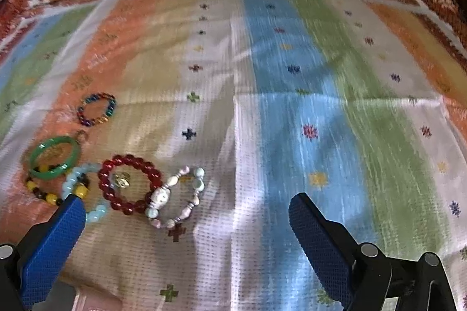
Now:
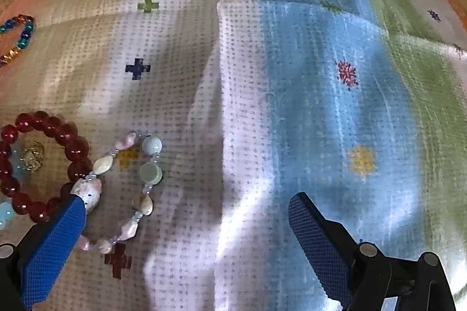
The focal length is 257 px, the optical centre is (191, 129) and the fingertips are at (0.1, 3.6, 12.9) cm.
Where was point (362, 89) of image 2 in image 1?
[321, 139]
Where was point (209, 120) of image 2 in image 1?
[228, 159]
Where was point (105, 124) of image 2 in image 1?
[171, 163]
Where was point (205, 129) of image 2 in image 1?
[226, 163]
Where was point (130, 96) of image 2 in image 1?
[185, 148]
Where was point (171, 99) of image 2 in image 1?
[208, 149]
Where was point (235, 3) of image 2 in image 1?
[244, 95]
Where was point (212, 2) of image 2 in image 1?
[230, 95]
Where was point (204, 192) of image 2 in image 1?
[225, 194]
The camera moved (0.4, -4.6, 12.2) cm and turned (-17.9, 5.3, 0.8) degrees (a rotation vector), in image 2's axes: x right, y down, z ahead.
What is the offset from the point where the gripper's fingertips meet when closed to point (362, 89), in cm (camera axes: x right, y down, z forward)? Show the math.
Same point in image 1: (321, 139)
Lens distortion: too large to triangulate
Depth ≈ 14.4 cm
Right of the camera ≈ 11.6 cm
Down from the camera ≈ -2.7 cm
Offset = (right, down, depth) - fingertips = (11.6, -2.7, 14.4) - (0.1, 3.6, 12.9) = (11.5, -6.3, 1.5) cm
If I closed now, would that point be between the fingertips? no
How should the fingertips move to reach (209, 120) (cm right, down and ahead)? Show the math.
Same point in image 1: (228, 159)
Lens distortion: small
With the camera's turn undone = (228, 159) rotated by (17.9, -5.3, -0.8) degrees = (204, 78)
Parallax in y = 78 - 120 = -42 px
Pixels from centre = 78 - 129 = -51 px
Depth = (focal length × move down - pixels from centre × move ahead) / parallax = (257 × (-4.6) - (-51) × 12.2) / (-42) = (-1182.2 - (-622.2)) / (-42) = -560 / (-42) = 13.3 cm
Right of the camera = (x - centre x) × depth / focal length = (209 - 191) × 13.3 / 257 = 0.9 cm
Down from the camera = (y - centre y) × depth / focal length = (120 - 129) × 13.3 / 257 = -0.5 cm
Offset = (right, down, depth) - fingertips = (0.9, -0.5, 13.3) - (0.1, 3.6, 12.9) = (0.8, -4.1, 0.4) cm
If I closed now, would that point be between the fingertips? no
